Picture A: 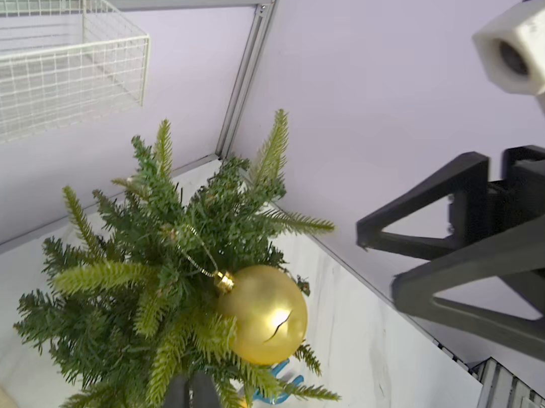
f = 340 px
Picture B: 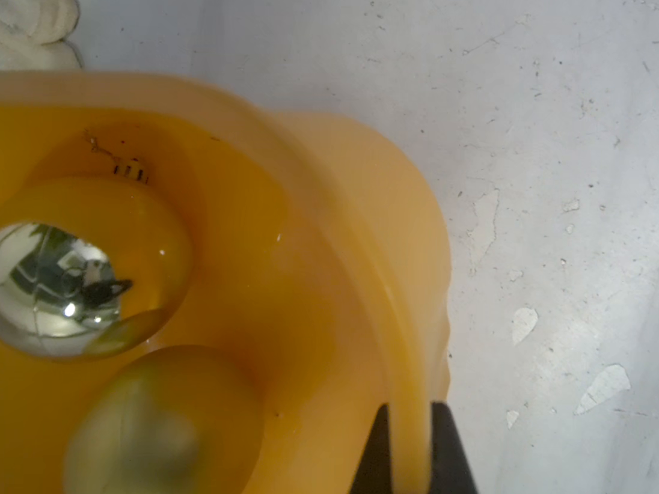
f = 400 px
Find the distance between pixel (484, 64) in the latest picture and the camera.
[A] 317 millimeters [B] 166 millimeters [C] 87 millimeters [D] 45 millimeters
B
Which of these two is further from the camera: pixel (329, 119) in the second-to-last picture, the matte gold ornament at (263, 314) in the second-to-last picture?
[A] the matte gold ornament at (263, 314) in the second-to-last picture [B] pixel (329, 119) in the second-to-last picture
B
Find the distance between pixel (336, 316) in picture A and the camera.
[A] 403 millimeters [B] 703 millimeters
B
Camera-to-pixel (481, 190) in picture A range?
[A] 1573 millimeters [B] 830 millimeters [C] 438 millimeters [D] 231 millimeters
D
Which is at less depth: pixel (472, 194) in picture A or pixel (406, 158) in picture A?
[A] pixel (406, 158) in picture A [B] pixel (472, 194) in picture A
B
